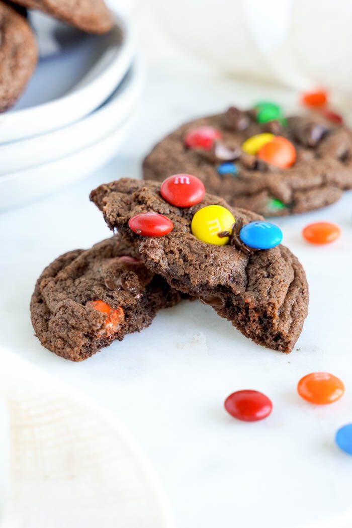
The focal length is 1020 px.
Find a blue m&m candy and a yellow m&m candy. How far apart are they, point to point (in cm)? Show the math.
Blue m&m candy: pixel (260, 235), depth: about 31.4 cm
Yellow m&m candy: pixel (212, 224), depth: about 31.5 cm
Offset across the image: about 1.5 cm
Depth offset = 31.5 - 31.4 = 0.1 cm
Distance = sqrt(offset across the image^2 + depth offset^2) = sqrt(1.5^2 + 0.1^2) = 1.5 cm
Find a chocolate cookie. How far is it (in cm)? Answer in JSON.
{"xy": [212, 265], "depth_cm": 30.6}
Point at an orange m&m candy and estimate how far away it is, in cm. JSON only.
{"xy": [320, 388], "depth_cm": 29.3}
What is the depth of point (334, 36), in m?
0.437
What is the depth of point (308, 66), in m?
0.455
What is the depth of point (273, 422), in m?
0.289
